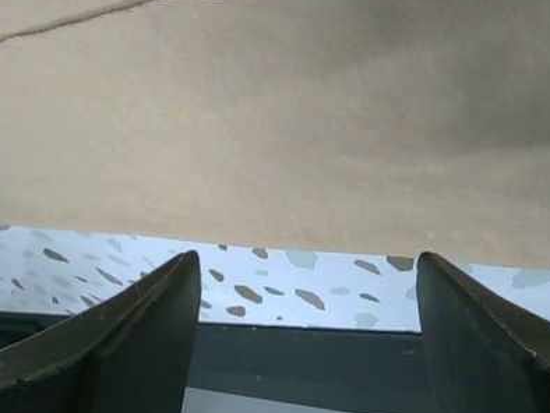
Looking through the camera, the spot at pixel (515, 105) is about 146 millimetres away.
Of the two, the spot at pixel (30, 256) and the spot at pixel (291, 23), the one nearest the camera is the spot at pixel (291, 23).
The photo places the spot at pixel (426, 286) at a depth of 134 millimetres.
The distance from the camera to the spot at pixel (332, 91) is 167 millimetres.
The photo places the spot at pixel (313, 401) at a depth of 405 millimetres.
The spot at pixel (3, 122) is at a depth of 256 millimetres.
